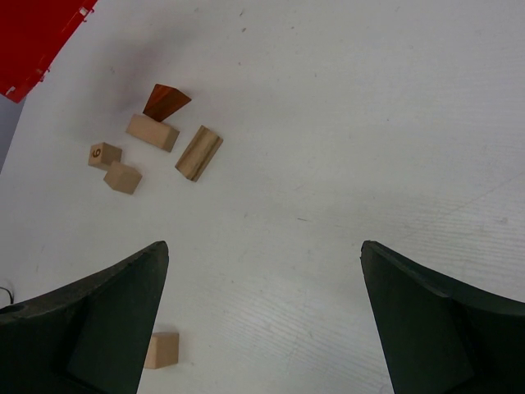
Input: Determine if the end effector, advanced 61 cm along its pointing direction, would still be short of the slabs.
Output: no
Input: Tell me how far into the scene the lone cube sits, measured from the camera. Roughly is fine.
Output: 32 cm
Input: In which direction and by how much should the end effector translate sideways to align with the lone cube? Roughly is fine.
Output: left 10 cm
Input: Is the wedge left or right of the gripper, and by how much? Roughly is fine.
Output: left 13 cm
Input: How far forward must the end effector still travel before its fingertips come level with the wedge? Roughly is fine.
Output: 27 cm
